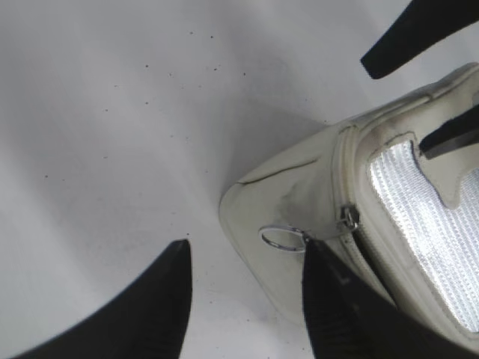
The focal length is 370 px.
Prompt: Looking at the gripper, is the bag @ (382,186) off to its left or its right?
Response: right

